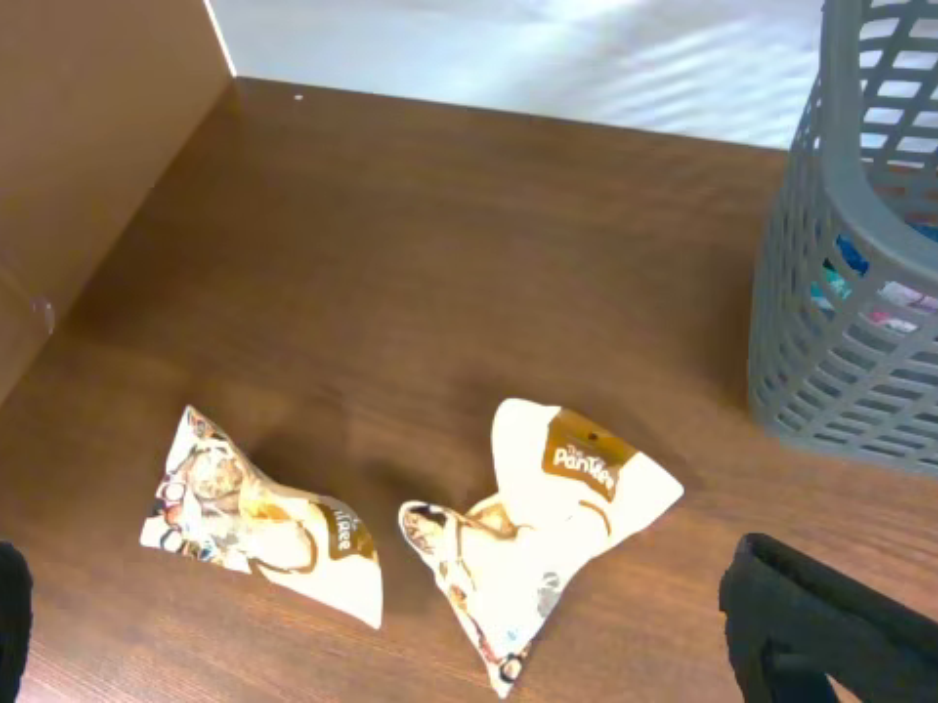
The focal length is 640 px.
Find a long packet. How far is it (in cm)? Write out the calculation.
Position in the image: (589, 491)
Endpoints: (450, 605), (603, 430)
Size in the image = √((603 - 450)² + (605 - 430)²) = 232 px
Actual size ≈ 17.6 cm
Depth = focal length × actual size / size in the image = 640 × 17.6 / 232 = 48.6 cm
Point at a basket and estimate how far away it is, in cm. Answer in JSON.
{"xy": [888, 354], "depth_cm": 34.2}
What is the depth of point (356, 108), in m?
0.790
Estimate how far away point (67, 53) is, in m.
0.610
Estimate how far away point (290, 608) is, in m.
0.496
